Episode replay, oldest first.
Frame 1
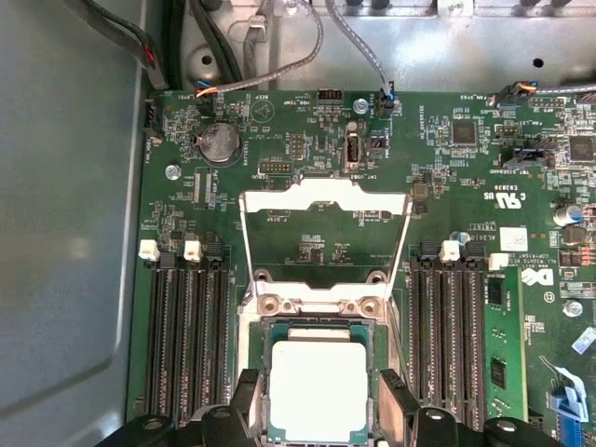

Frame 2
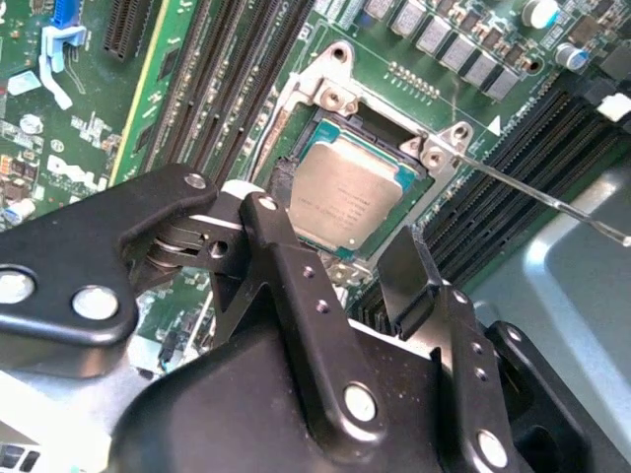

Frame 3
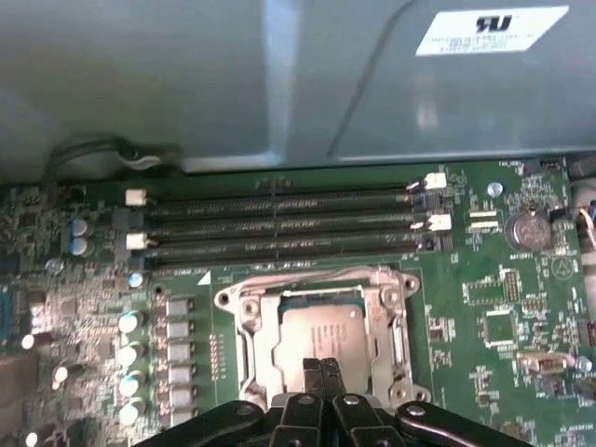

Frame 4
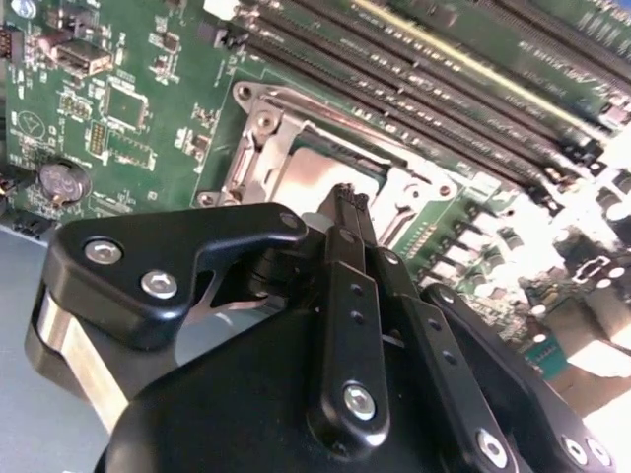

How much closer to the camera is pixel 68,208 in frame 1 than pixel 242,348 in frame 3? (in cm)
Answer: 4.0
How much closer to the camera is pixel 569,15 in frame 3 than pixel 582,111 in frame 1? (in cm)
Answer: 9.9
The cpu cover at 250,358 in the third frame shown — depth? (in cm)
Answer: 17.5
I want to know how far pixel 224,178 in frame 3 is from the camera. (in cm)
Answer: 18.9
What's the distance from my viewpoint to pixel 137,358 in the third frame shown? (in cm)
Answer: 17.1
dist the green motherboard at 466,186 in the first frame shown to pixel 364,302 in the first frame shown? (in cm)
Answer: 7.6
